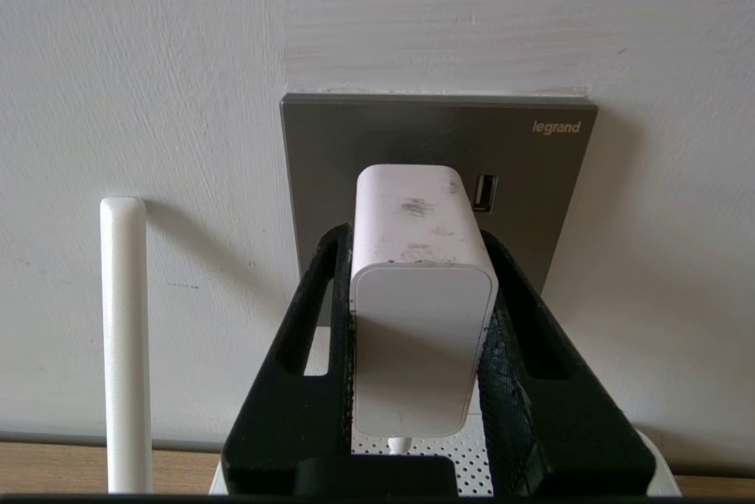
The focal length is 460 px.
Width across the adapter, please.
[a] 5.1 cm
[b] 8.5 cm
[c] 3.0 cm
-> c
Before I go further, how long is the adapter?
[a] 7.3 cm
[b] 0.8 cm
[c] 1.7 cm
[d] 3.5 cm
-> a
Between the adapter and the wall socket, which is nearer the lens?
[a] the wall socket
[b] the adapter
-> b
